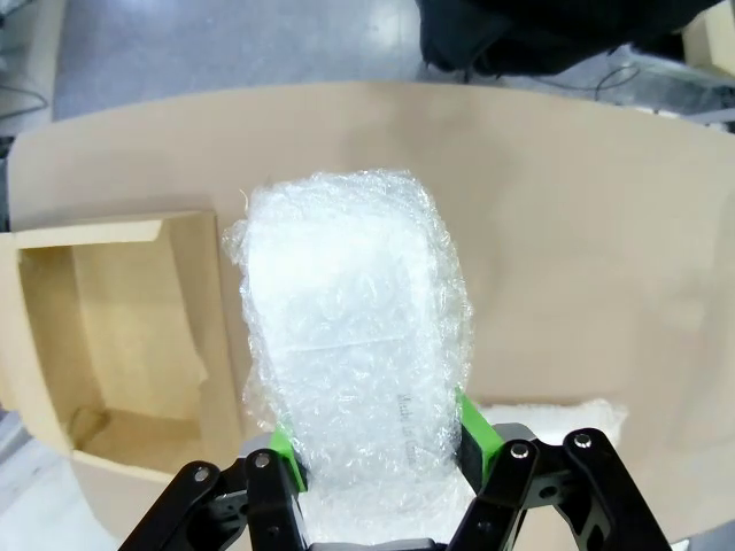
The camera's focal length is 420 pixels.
Input: Checking: how far is the open cardboard box located at column 115, row 332 from my camera right now?
A) 39.0 cm
B) 23.1 cm
Output: A) 39.0 cm
Input: Checking: how far is the point at column 365, row 215 from my camera right now?
A) 4.3 cm
B) 6.6 cm
C) 10.1 cm
Output: C) 10.1 cm
Input: Checking: how far is the point at column 569, row 141 from my camera right now?
A) 32.3 cm
B) 22.3 cm
Output: A) 32.3 cm
Input: Checking: how far is the point at column 386, row 305 from my camera right now?
A) 6.1 cm
B) 10.2 cm
Output: B) 10.2 cm
Input: Checking: how far is the point at column 626, row 83 from my camera right now?
A) 15.4 cm
B) 55.6 cm
C) 29.3 cm
D) 105.8 cm
Output: D) 105.8 cm
Input: Checking: how far is the point at column 334, row 18 from my camera right now?
A) 218.1 cm
B) 107.9 cm
Output: B) 107.9 cm
Input: Figure out whether the point at column 253, row 467 or the point at column 401, row 121 is nearer the camera.
A) the point at column 401, row 121
B) the point at column 253, row 467
Output: B) the point at column 253, row 467
